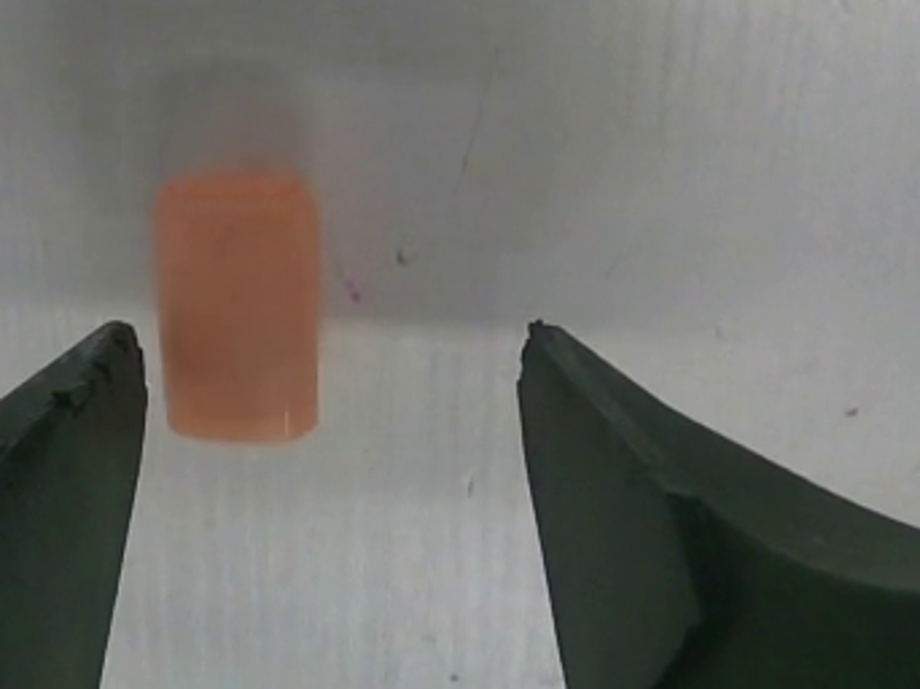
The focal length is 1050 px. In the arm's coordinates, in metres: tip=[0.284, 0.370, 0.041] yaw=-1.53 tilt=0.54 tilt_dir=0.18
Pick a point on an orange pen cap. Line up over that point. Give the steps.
Orange pen cap: pixel (235, 300)
Going straight down, the gripper lands at: (343, 298)
Error right in the image: about -0.015 m
Error up in the image: about 0.008 m
Image right, in the arm's axes = (cos(yaw), sin(yaw)) = (cos(-1.53), sin(-1.53)) = (0.041, -0.999)
Image up, in the arm's axes = (-sin(yaw), cos(yaw)) = (0.999, 0.041)
Move = error right * image right + error up * image up = -0.015 * (0.041, -0.999) + 0.008 * (0.999, 0.041) = (0.007, 0.015) m
New position = tip + move = (0.284, 0.370) + (0.007, 0.015) = (0.291, 0.385) m
Distance to move = sqrt(0.007^2 + 0.015^2) = 0.017 m
Lined up already (within 0.02 m)? 0.017 < 0.02, so yes
